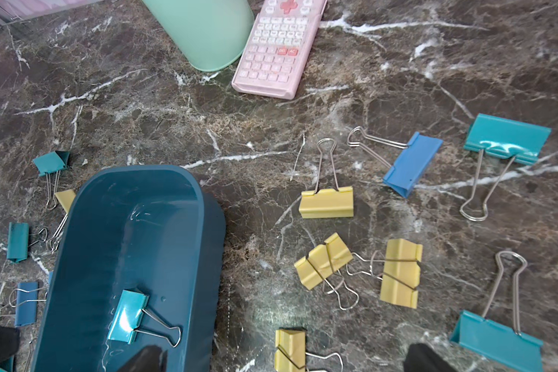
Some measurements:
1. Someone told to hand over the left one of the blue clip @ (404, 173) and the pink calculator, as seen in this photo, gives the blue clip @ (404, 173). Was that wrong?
yes
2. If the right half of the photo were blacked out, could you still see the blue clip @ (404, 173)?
no
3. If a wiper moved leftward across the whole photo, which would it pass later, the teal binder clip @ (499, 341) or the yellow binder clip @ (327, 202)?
the yellow binder clip
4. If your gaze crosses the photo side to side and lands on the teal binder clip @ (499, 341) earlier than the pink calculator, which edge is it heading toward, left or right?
left
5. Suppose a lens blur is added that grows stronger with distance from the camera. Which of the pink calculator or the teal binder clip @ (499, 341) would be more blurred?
the pink calculator
